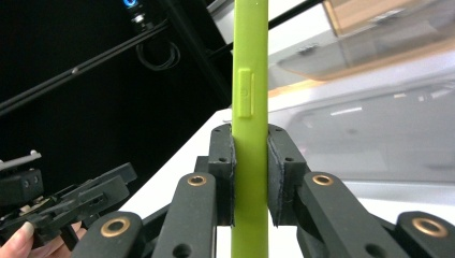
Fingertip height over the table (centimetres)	14
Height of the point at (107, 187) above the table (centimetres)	12
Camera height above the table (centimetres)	18
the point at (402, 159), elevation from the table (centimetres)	3
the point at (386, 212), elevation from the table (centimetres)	0
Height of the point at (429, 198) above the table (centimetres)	0
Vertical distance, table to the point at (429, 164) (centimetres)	2
